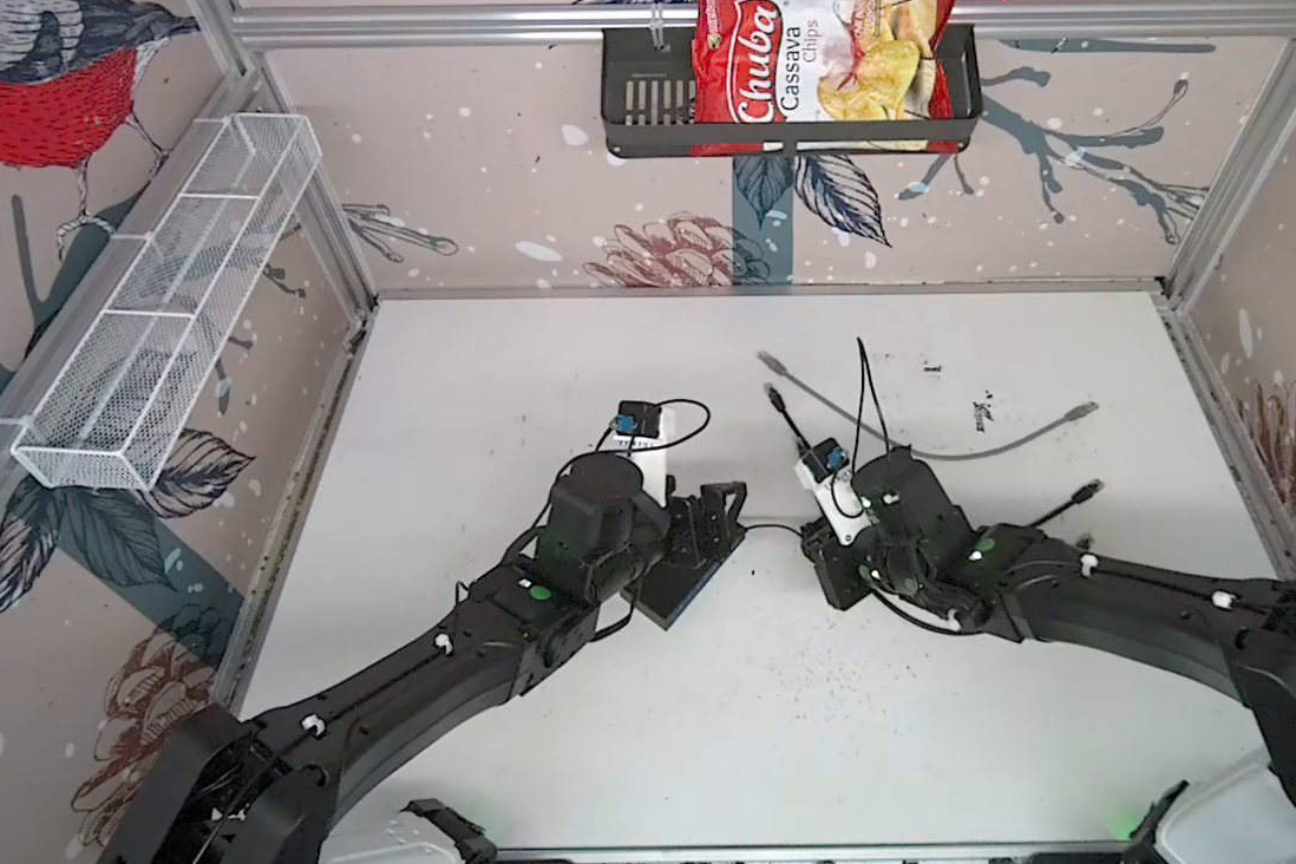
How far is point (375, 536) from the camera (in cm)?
99.6
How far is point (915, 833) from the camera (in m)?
0.79
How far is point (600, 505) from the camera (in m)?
0.63
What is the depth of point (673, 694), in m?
0.87
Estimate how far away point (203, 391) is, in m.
0.74
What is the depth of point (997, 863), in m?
0.78
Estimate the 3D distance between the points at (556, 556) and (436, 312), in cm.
71.1
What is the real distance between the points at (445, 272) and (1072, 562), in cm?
97.3
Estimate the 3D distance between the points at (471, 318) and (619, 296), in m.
0.22
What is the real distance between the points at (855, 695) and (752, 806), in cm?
14.6
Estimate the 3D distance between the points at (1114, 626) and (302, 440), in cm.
100.7
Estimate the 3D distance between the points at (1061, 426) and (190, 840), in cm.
96.7
